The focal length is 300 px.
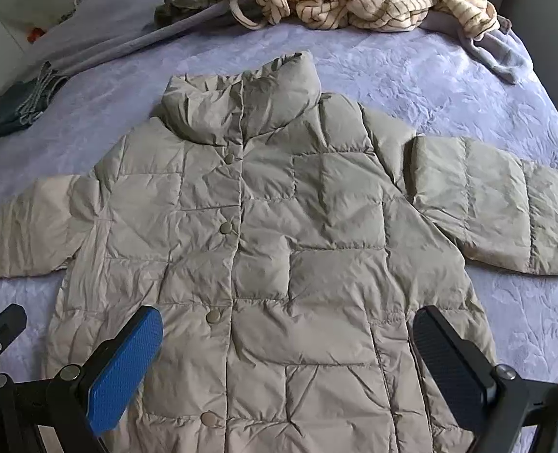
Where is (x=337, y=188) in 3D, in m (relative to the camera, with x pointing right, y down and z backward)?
(0.063, -0.041, -0.317)

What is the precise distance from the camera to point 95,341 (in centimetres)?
28.1

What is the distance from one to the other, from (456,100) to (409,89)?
77mm

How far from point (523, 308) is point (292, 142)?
349 millimetres

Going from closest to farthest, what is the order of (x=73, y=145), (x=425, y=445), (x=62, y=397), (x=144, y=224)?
(x=62, y=397) < (x=425, y=445) < (x=144, y=224) < (x=73, y=145)

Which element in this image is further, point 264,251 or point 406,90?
point 406,90

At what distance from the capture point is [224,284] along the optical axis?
11.34 inches

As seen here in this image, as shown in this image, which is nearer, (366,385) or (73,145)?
(366,385)

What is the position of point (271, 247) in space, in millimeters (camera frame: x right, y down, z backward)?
(-7, 21, -304)

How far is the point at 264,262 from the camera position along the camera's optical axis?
0.296 metres

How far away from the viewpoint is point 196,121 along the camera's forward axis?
1.195 ft

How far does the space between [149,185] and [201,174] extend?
0.074 meters

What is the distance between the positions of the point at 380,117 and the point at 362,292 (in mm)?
227

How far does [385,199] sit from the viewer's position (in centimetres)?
30.6

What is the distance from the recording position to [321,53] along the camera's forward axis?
0.452 meters

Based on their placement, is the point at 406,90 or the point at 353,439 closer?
the point at 353,439

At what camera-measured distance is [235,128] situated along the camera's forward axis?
0.368 metres

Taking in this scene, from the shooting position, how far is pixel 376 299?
26.3cm

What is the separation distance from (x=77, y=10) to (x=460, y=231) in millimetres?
1564

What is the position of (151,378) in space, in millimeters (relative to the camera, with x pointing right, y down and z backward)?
(-124, 147, -242)

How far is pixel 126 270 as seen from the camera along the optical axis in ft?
1.041

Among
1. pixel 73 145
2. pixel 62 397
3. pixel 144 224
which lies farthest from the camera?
pixel 73 145

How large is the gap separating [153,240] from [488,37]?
2.231 ft
